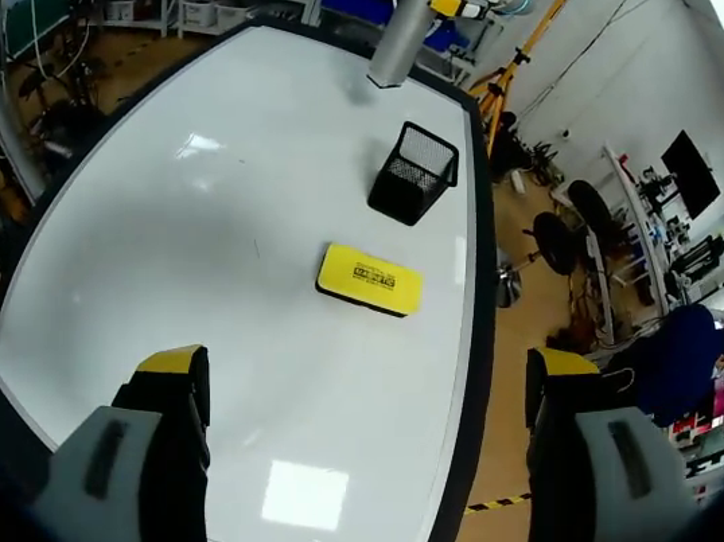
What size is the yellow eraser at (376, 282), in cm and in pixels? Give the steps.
Actual span ≈ 11.0 cm
Edges: (322, 265), (420, 297)
Span in pixels = √((420 - 322)² + (297 - 265)²) = 103 px
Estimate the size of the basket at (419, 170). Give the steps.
Actual span ≈ 12.0 cm
Edges: (395, 218), (438, 138)
Span in pixels = √((438 - 395)² + (218 - 138)²) = 91 px
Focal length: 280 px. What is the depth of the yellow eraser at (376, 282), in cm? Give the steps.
Distance from the camera = focal length × actual span / span in pixels = 280 × 11.0 / 103 = 29.9 cm
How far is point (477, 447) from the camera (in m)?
0.251
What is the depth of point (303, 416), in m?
0.221
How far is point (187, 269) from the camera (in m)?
0.249
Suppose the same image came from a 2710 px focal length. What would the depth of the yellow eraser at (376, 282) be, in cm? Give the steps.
Distance from the camera = focal length × actual span / span in pixels = 2710 × 11.0 / 103 = 289.4 cm
